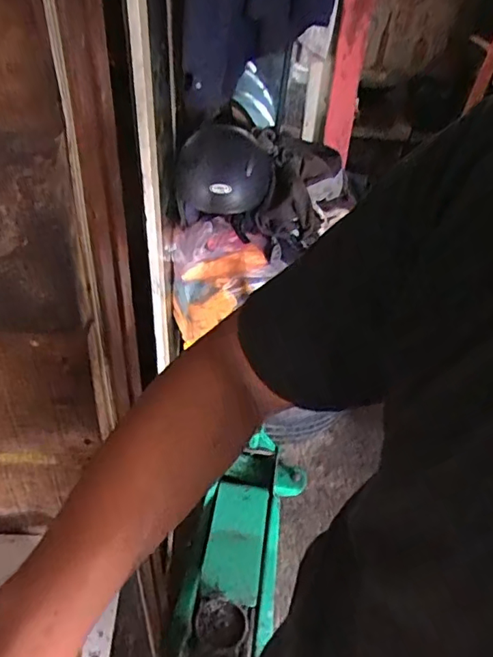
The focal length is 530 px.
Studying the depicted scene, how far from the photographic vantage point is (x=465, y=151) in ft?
0.84

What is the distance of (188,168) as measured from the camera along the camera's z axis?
1213 millimetres

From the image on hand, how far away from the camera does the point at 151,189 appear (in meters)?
1.06

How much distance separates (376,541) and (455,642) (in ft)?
0.19

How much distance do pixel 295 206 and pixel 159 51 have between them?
46.8cm

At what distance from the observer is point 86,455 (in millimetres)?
593

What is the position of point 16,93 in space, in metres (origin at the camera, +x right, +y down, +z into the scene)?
(-0.149, -0.152, 0.341)

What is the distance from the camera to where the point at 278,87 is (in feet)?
4.85

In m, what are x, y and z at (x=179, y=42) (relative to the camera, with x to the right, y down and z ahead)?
(-0.176, -0.755, 1.394)

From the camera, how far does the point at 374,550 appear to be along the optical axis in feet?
0.91

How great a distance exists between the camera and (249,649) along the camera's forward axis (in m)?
1.15

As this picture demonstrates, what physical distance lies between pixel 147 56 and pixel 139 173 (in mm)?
244

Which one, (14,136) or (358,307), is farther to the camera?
(14,136)

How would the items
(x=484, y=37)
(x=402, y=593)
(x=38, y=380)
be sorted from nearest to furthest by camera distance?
(x=402, y=593) < (x=38, y=380) < (x=484, y=37)

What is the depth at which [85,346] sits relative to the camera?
50.4cm

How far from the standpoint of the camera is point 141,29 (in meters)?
0.99

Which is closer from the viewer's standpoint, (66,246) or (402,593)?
(402,593)

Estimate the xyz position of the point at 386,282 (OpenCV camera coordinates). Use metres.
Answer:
(0.078, -0.026, 0.294)

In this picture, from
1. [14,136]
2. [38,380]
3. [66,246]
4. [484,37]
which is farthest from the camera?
[484,37]

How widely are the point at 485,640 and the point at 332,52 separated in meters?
1.53

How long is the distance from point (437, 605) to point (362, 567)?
0.06 meters

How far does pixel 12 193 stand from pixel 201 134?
1087 mm

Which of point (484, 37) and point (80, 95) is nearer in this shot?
point (80, 95)
